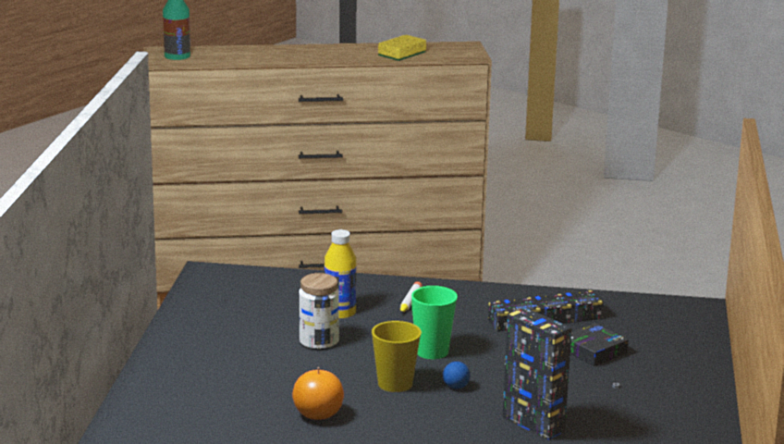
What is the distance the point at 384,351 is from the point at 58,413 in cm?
50.8

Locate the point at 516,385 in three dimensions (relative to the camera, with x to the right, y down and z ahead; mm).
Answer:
(187, 245, 2594)

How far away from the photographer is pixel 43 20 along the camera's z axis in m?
6.204

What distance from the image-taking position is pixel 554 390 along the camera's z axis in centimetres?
254.7

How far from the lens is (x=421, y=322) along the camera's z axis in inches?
109.69

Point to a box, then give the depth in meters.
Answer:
(536, 373), 2.555 meters

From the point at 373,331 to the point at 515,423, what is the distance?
10.46 inches

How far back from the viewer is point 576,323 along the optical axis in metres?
2.946

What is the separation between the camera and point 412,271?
4641 millimetres

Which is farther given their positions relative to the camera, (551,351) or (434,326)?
(434,326)

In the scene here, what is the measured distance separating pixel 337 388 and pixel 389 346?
0.119 meters

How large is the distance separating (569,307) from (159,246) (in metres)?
1.834

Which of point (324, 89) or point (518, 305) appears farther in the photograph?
point (324, 89)

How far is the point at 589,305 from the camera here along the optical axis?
115.91 inches

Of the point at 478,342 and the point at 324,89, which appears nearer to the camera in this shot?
the point at 478,342

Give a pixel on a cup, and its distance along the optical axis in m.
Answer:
[396,354], 2.669 m

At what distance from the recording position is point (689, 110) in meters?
6.260

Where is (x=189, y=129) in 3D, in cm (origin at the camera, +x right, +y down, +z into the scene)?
(-51.9, -23.7, 441.3)

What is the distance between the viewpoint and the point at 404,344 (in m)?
2.663
